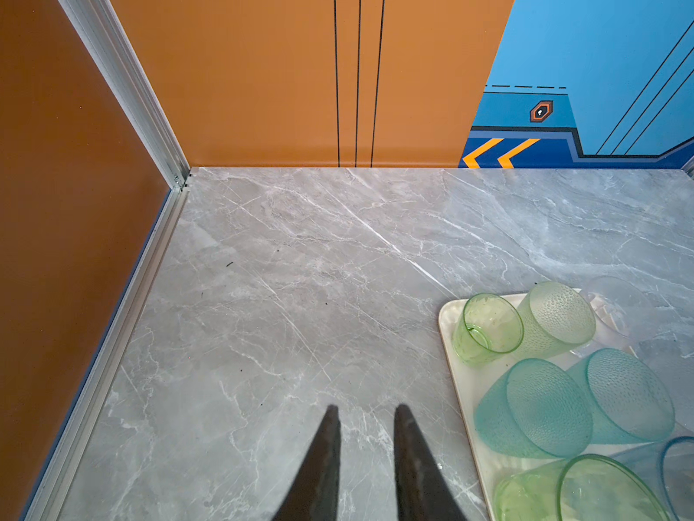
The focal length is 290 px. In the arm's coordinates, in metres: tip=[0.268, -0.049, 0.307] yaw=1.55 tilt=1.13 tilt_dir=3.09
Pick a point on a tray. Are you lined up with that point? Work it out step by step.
Tray: at (495, 465)
Spot straight below the gripper: (347, 478)
Error right in the picture ~ 0.171 m
Error up in the picture ~ 0.011 m
Picture right, in the arm's axes = (cos(yaw), sin(yaw)) = (cos(1.55), sin(1.55)) = (0.021, 1.000)
Picture up, in the arm's axes = (-sin(yaw), cos(yaw)) = (-1.000, 0.021)
Move = error right * picture right + error up * picture up = 0.171 * (0.021, 1.000) + 0.011 * (-1.000, 0.021) = (-0.007, 0.171) m
New position = tip + move = (0.268, -0.049) + (-0.007, 0.171) = (0.261, 0.122) m
Length of the move = sqrt((-0.007)**2 + 0.171**2) = 0.171 m
Lined up (within 0.02 m)? 0.171 >= 0.02, so no
